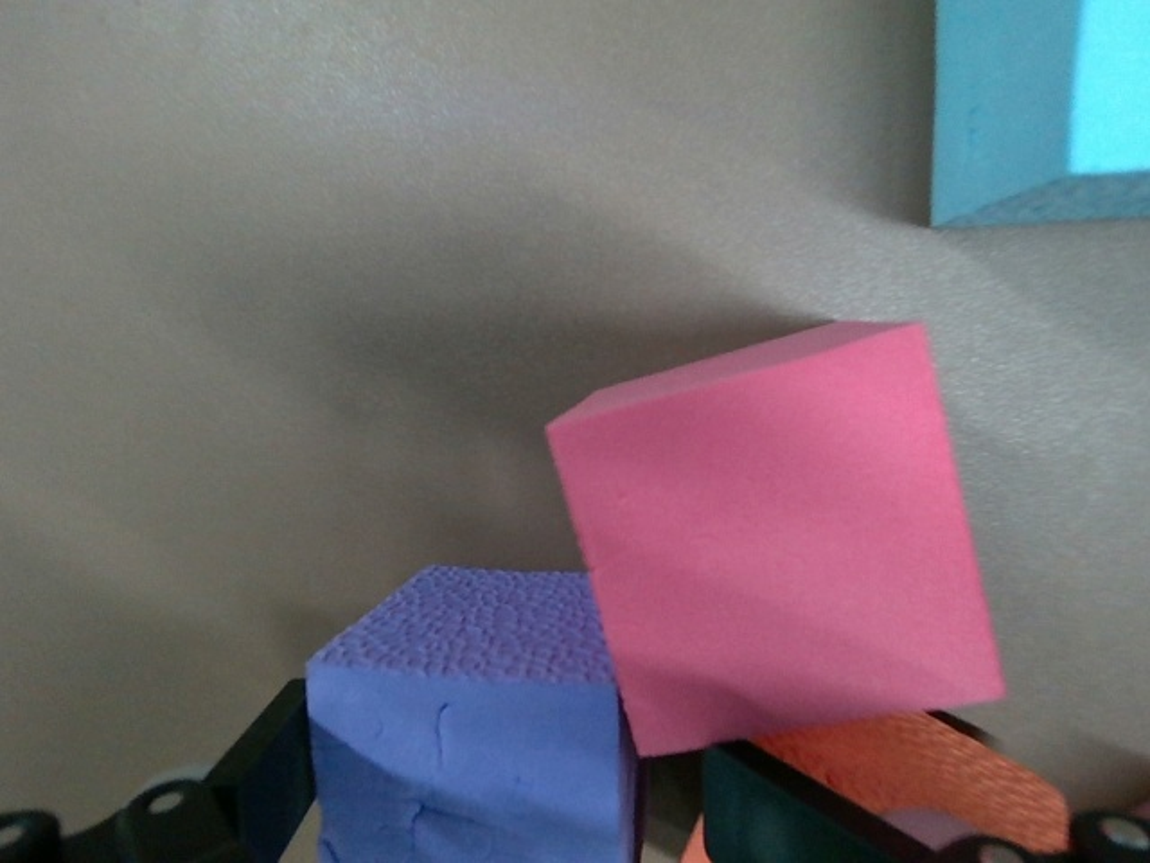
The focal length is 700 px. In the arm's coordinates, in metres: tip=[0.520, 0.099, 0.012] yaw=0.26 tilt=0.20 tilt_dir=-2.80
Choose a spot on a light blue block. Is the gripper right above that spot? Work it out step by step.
Light blue block: pixel (1044, 80)
Where the gripper would land: (533, 687)
Gap right in the picture: about 0.087 m
Gap up in the picture: about 0.119 m
Picture right, in the arm's axes = (cos(yaw), sin(yaw)) = (cos(0.26), sin(0.26)) = (0.966, 0.257)
Picture up, in the arm's axes = (-sin(yaw), cos(yaw)) = (-0.257, 0.966)
Move = gap right * picture right + gap up * picture up = 0.087 * (0.966, 0.257) + 0.119 * (-0.257, 0.966) = (0.053, 0.137) m
Goal = tip + move = (0.520, 0.099) + (0.053, 0.137) = (0.573, 0.236) m
Length of the move = sqrt(0.053^2 + 0.137^2) = 0.147 m
Lined up (within 0.02 m)? 0.147 >= 0.02, so no
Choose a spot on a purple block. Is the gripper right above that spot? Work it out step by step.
Purple block: pixel (473, 741)
Where the gripper would land: (533, 687)
Gap right in the picture: about 0.000 m
Gap up in the picture: about 0.011 m (measured in the arm's xy plane; from this camera angle, the point appears below the landing spot)
Picture right, in the arm's axes = (cos(yaw), sin(yaw)) = (cos(0.26), sin(0.26)) = (0.966, 0.257)
Picture up, in the arm's axes = (-sin(yaw), cos(yaw)) = (-0.257, 0.966)
Move = gap right * picture right + gap up * picture up = 0.000 * (0.966, 0.257) + 0.011 * (-0.257, 0.966) = (-0.003, 0.011) m
Goal = tip + move = (0.520, 0.099) + (-0.003, 0.011) = (0.517, 0.110) m
Length of the move = sqrt((-0.003)^2 + 0.011^2) = 0.011 m
Lined up (within 0.02 m)? 0.011 < 0.02, so yes
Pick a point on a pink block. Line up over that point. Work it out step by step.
Pink block: pixel (764, 495)
Where the gripper would land: (533, 687)
Gap right in the picture: about 0.048 m
Gap up in the picture: about 0.059 m
Picture right, in the arm's axes = (cos(yaw), sin(yaw)) = (cos(0.26), sin(0.26)) = (0.966, 0.257)
Picture up, in the arm's axes = (-sin(yaw), cos(yaw)) = (-0.257, 0.966)
Move = gap right * picture right + gap up * picture up = 0.048 * (0.966, 0.257) + 0.059 * (-0.257, 0.966) = (0.031, 0.069) m
Goal = tip + move = (0.520, 0.099) + (0.031, 0.069) = (0.551, 0.168) m
Length of the move = sqrt(0.031^2 + 0.069^2) = 0.076 m
Lined up already (within 0.02 m)? 0.076 >= 0.02, so no
